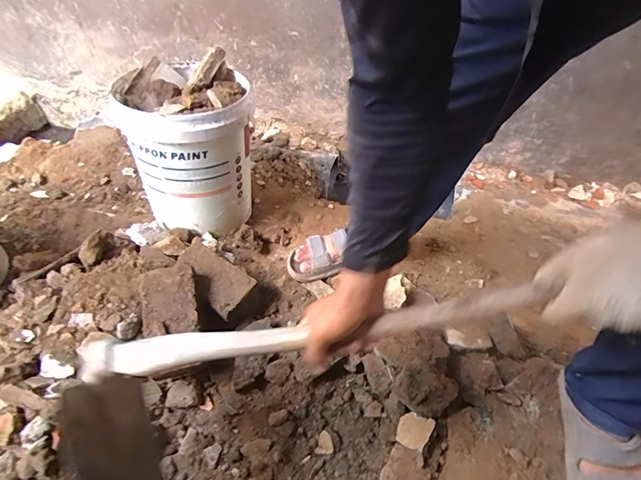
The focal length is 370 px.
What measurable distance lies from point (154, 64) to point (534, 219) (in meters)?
1.11

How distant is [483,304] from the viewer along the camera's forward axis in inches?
17.14

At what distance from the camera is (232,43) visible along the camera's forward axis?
1167 mm

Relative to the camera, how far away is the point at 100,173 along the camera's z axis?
121.6cm

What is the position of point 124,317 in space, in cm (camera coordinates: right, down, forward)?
(-39.0, 15.5, 74.3)

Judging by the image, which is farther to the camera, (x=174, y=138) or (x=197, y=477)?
(x=174, y=138)

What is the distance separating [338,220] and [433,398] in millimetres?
562

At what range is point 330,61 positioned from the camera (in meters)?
1.14

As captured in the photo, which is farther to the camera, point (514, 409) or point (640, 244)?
point (514, 409)

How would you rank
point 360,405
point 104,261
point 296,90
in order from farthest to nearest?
point 296,90 > point 104,261 > point 360,405

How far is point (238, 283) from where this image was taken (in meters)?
0.80

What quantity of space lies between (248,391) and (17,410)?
412 millimetres

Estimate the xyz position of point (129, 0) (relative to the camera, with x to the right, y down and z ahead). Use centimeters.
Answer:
(-59.1, -74.4, 115.5)

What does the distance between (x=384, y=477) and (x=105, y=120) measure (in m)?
1.43

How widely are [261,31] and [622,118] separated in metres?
1.08

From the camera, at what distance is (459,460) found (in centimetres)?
63.1

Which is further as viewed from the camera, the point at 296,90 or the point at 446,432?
the point at 296,90

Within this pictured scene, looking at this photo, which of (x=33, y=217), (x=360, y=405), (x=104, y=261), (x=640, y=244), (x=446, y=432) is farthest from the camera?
(x=33, y=217)

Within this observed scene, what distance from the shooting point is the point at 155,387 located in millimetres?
695

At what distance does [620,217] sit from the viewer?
44.25 inches

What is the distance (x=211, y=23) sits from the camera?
1127 mm

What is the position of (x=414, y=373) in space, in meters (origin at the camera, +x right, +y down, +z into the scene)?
(0.170, 0.242, 0.675)

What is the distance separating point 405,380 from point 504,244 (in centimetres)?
57.1
